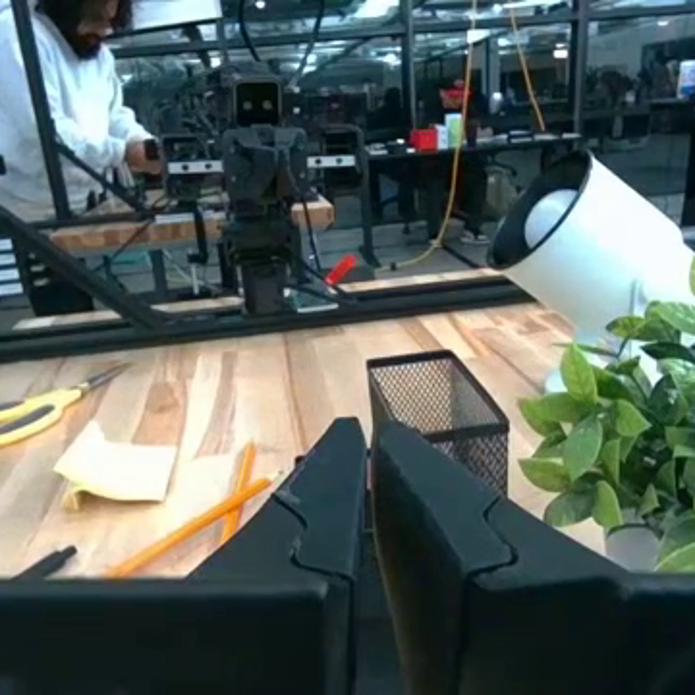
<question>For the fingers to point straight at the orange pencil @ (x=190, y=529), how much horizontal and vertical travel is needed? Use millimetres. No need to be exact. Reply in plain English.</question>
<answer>Translate 92 millimeters to the left and 195 millimeters down.</answer>
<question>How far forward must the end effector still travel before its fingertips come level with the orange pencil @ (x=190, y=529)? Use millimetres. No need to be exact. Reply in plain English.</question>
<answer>Roughly 236 millimeters.</answer>
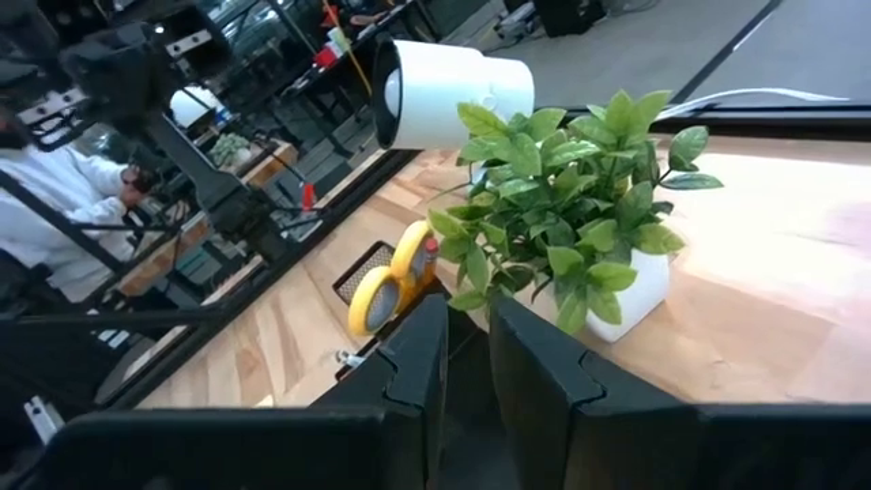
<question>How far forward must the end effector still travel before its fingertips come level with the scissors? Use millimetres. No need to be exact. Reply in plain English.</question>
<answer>Roughly 147 millimeters.</answer>
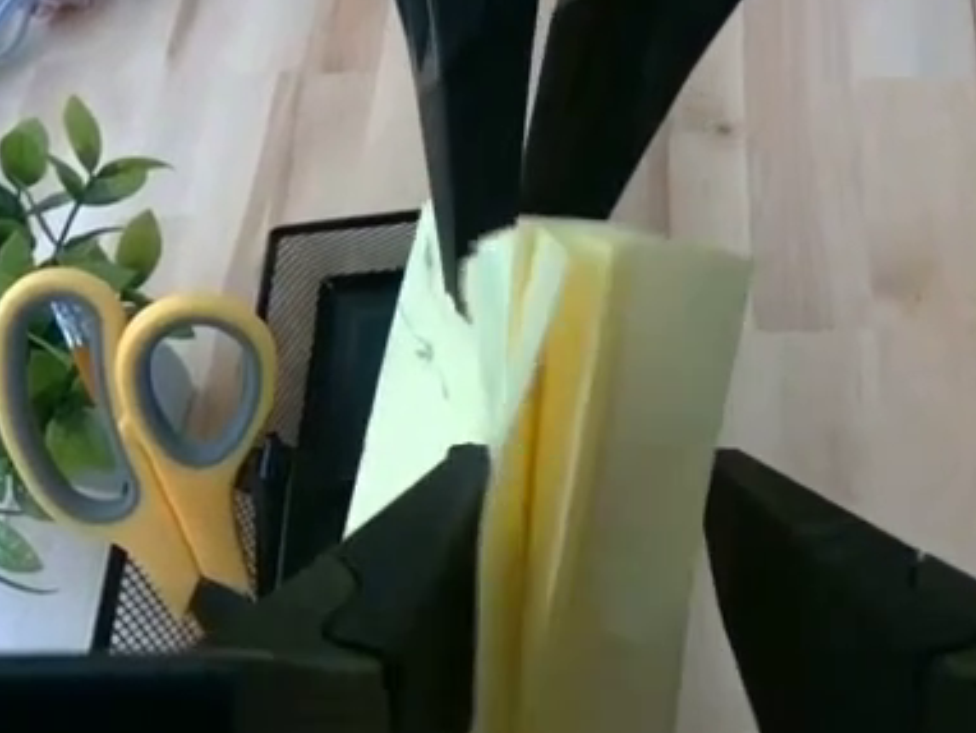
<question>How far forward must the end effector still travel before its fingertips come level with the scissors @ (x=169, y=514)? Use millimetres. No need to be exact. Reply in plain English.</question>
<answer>Roughly 96 millimeters.</answer>
